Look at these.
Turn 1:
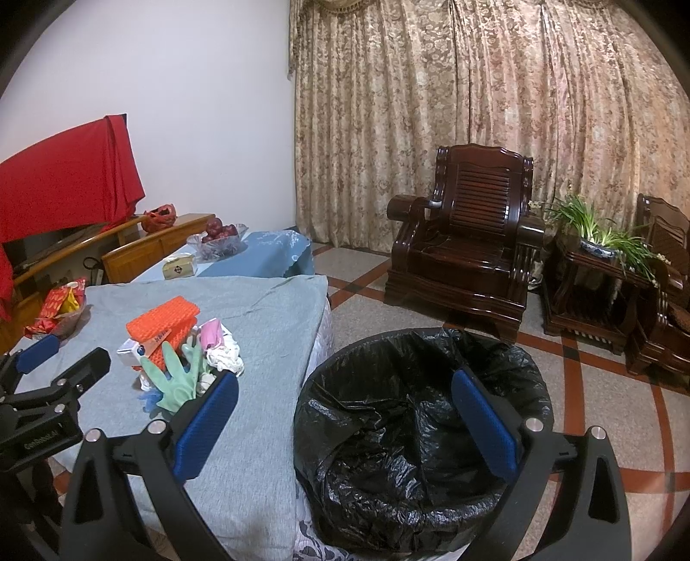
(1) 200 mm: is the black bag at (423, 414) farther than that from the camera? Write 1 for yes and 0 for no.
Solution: 1
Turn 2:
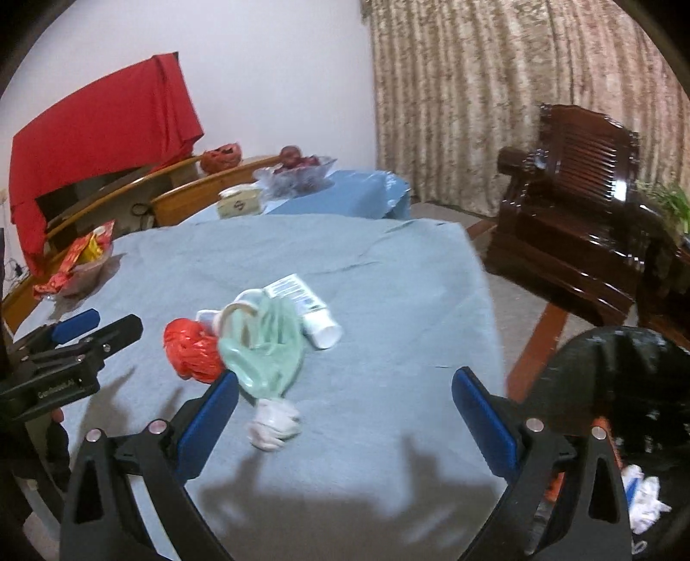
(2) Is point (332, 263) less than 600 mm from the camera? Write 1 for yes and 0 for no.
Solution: 1
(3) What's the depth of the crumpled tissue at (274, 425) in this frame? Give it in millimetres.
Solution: 161 mm
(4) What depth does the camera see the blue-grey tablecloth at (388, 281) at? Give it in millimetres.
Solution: 323 mm
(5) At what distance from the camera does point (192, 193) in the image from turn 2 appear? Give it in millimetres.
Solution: 1121 mm
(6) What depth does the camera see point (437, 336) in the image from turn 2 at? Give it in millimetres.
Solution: 230 mm
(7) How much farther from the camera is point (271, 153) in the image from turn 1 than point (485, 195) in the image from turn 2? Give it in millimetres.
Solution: 503 mm
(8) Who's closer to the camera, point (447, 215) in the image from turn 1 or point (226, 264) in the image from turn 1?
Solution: Point (226, 264) in the image from turn 1
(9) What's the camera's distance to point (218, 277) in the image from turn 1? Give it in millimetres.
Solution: 761 mm
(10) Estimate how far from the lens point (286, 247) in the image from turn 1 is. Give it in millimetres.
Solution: 1145 mm
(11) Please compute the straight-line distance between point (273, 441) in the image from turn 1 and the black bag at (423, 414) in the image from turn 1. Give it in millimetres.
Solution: 258 mm
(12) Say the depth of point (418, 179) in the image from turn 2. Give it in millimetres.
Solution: 2167 mm
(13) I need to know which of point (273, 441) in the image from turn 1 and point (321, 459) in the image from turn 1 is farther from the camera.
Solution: Point (273, 441) in the image from turn 1
